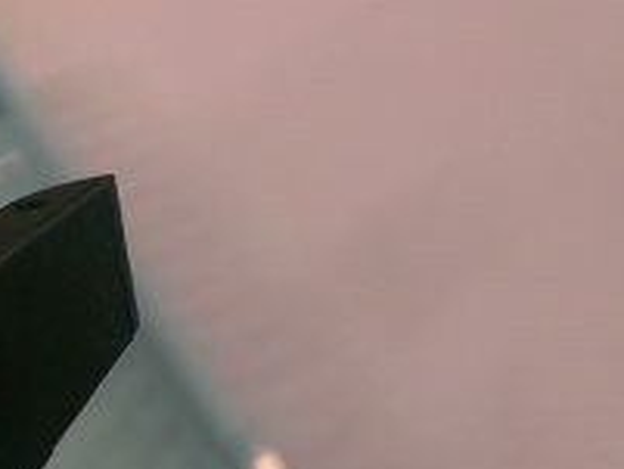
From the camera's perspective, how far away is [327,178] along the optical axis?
27.6 cm

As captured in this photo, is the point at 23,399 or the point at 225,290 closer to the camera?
the point at 23,399

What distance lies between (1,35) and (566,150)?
0.257 m

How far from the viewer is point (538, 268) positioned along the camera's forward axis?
25.0 cm

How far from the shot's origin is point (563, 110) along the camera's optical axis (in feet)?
0.941

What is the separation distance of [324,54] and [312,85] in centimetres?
2.0

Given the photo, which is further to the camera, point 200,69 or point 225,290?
point 200,69

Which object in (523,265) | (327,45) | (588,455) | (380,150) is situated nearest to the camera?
(588,455)

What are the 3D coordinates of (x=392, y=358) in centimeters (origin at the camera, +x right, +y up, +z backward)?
(2.9, -4.4, -23.7)

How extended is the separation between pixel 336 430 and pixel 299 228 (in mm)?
79

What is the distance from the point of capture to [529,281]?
248 mm

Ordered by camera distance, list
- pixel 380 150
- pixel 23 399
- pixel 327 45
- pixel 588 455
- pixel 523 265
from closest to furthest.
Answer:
1. pixel 23 399
2. pixel 588 455
3. pixel 523 265
4. pixel 380 150
5. pixel 327 45

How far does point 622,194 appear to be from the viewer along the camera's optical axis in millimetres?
264

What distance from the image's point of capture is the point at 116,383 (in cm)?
23.7

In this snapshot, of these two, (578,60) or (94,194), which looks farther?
(578,60)

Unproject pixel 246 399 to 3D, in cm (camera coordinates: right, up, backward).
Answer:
(-2.1, -5.5, -23.3)

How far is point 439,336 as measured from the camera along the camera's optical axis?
0.787 feet

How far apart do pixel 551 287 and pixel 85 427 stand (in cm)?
16.8

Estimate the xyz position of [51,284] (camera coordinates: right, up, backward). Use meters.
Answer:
(-0.026, -0.005, -0.073)

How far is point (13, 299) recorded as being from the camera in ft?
0.224

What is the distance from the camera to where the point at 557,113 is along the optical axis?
286 mm

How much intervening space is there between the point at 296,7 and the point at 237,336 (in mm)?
168

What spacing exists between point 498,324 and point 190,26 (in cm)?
19.8
